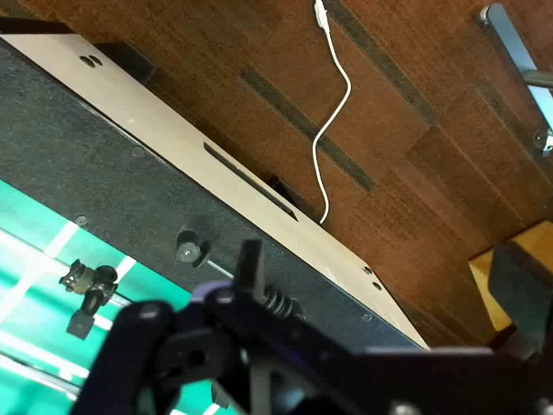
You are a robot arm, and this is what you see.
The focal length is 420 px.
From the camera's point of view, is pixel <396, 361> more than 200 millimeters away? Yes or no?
no
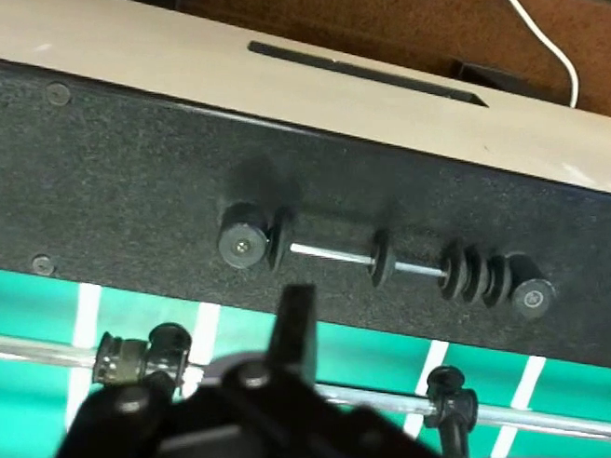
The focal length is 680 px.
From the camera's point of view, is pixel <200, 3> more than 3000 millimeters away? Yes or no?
no
